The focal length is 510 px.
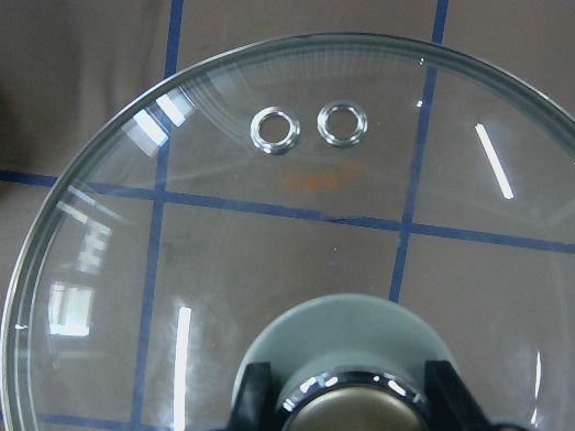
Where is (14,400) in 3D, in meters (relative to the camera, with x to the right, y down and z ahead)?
(-0.098, 0.067, 0.189)

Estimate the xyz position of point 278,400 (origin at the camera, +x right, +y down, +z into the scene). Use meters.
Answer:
(-0.002, 0.048, 0.135)

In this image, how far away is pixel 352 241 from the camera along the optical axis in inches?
18.56

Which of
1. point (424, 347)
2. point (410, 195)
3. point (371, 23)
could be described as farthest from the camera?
point (371, 23)

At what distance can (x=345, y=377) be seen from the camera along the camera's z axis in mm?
130

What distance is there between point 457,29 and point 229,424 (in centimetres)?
43.3

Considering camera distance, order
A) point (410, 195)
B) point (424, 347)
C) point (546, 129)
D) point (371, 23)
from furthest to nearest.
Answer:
1. point (371, 23)
2. point (410, 195)
3. point (546, 129)
4. point (424, 347)

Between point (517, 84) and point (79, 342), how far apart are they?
201 millimetres

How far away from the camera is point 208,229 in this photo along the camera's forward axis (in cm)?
43.9

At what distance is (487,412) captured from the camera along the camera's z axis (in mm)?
427

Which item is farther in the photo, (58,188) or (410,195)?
(410,195)

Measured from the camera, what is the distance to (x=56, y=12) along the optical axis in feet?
1.47

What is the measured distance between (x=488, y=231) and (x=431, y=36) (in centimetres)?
18.4

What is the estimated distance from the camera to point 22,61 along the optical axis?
1.493 feet

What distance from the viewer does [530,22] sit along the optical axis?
1.486ft

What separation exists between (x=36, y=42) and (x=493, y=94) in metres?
0.42

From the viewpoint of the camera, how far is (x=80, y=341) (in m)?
0.22

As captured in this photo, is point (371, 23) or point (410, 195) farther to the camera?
point (371, 23)

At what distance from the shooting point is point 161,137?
199mm

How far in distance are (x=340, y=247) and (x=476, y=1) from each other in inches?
10.15

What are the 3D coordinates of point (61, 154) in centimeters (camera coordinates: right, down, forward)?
(-20.6, -5.6, 47.1)

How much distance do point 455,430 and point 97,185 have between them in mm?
146

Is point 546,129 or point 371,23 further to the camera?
point 371,23
